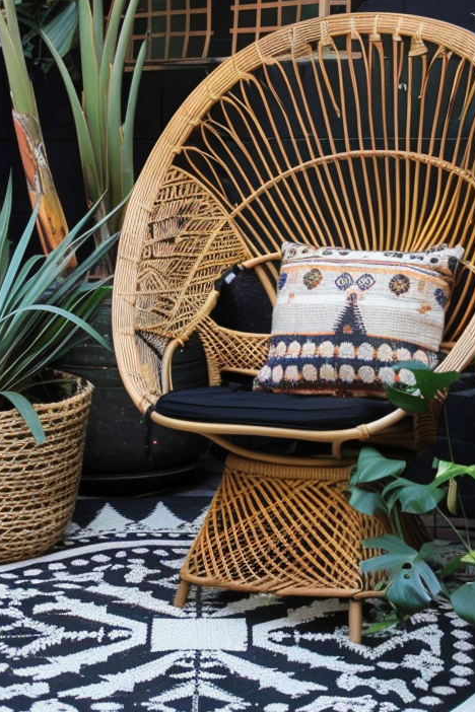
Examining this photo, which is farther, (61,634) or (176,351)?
(176,351)

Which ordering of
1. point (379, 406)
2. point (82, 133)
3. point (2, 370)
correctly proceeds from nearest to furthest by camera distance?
point (379, 406) < point (2, 370) < point (82, 133)

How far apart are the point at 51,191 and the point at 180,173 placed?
2.42ft

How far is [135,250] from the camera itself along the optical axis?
9.95 ft

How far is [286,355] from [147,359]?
0.34m

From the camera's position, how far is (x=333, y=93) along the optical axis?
370 centimetres

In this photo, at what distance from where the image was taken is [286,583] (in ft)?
8.47

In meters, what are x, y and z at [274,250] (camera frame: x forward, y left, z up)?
(3.33, -0.10, 0.29)

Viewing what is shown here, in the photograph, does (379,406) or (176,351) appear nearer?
(379,406)

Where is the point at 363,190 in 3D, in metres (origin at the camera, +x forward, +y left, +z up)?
(3.62, -0.37, 0.49)

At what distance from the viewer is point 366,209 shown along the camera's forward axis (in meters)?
3.50

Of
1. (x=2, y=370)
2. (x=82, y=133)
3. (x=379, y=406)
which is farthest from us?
(x=82, y=133)

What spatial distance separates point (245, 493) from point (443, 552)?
60cm

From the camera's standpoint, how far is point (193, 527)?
128 inches

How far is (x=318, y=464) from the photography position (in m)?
2.59

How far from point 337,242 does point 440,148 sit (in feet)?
1.21

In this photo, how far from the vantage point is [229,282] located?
3.95 m

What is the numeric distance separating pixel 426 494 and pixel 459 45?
46.1 inches

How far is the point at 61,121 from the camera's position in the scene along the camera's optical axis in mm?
4612

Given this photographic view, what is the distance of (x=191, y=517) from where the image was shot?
132 inches

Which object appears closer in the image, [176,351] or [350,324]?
[350,324]

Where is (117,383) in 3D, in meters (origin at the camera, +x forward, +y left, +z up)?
(3.49, 0.34, -0.08)

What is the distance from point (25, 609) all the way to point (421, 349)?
103 cm
